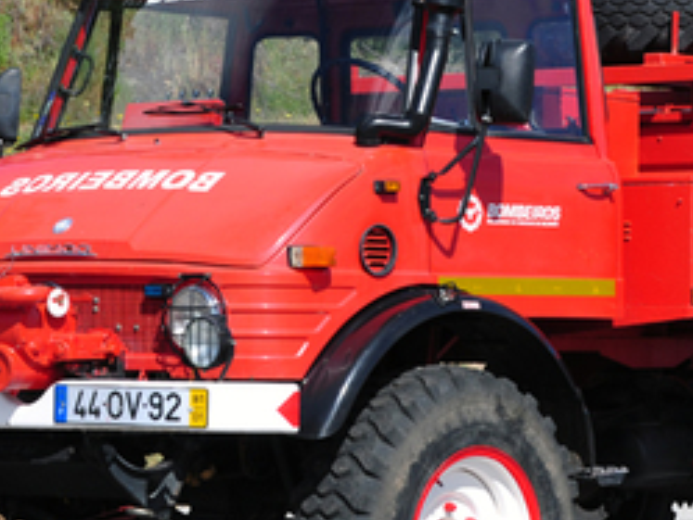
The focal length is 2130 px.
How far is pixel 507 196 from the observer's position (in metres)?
8.53

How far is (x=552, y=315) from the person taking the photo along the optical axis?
8.70m

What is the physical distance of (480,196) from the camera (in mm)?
8398

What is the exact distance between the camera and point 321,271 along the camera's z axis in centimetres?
768

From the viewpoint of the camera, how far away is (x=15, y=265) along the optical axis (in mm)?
8005

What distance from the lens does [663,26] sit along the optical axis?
10.3 metres

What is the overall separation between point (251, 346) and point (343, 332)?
38 centimetres

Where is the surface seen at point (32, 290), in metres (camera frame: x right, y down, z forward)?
(-1.12, 0.11, 7.65)

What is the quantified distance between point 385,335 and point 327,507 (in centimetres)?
65

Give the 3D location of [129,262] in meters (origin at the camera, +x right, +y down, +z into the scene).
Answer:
(-0.78, 0.01, 7.69)

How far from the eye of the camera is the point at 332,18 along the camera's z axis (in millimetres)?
8497

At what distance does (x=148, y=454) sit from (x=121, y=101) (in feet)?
5.37

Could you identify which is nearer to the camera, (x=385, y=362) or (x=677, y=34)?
(x=385, y=362)

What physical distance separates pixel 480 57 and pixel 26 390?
223cm

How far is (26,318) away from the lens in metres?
7.70

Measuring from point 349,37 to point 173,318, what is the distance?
1568 millimetres

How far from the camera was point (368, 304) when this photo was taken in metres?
7.86

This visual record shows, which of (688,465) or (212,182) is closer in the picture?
(212,182)

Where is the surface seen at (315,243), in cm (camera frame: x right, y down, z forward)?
(-11, -6, 765)

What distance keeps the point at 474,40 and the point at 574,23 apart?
0.72 m

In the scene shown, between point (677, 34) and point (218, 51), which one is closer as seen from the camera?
point (218, 51)
